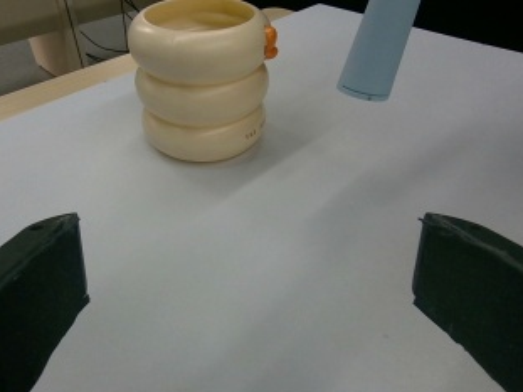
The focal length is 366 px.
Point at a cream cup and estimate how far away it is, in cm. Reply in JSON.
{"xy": [205, 80], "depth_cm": 24.0}
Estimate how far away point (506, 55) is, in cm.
43.1
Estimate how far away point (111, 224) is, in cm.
24.9
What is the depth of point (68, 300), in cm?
8.2
